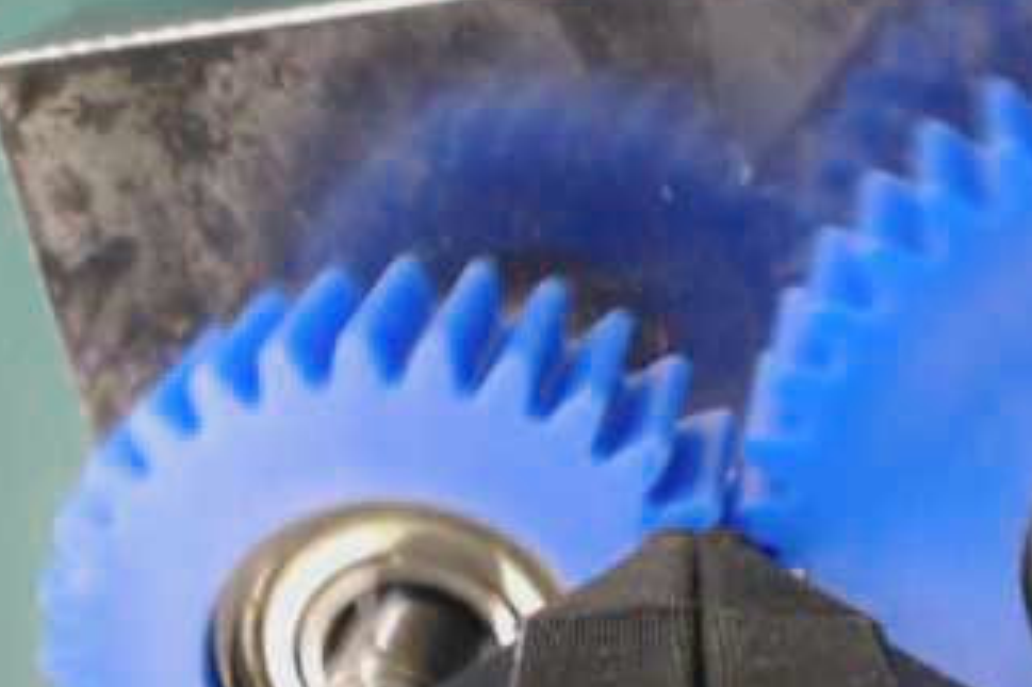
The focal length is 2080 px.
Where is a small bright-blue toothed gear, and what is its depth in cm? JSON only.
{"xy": [333, 397], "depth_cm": 16.7}
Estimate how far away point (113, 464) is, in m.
0.174
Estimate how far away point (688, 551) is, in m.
0.148
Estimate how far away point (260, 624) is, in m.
0.178
